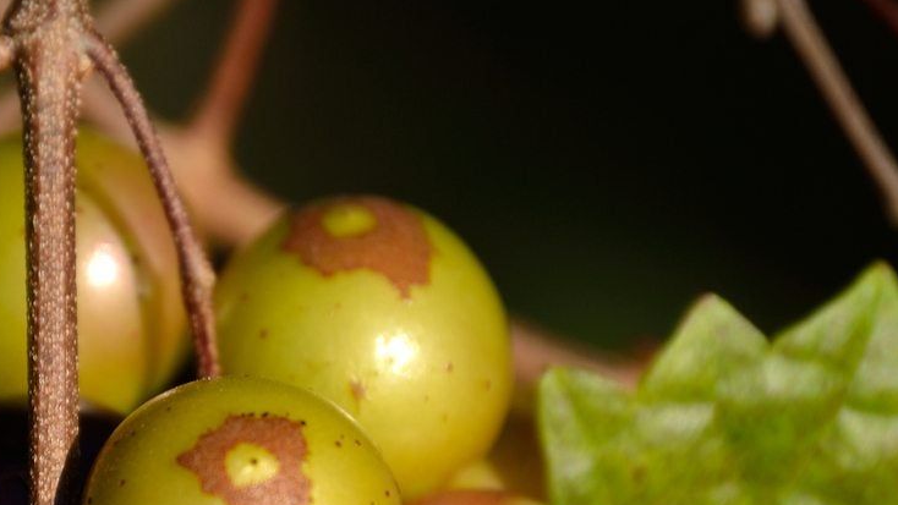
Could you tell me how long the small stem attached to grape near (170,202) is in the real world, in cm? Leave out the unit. 2.4
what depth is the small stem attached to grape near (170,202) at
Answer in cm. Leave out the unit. 15.2
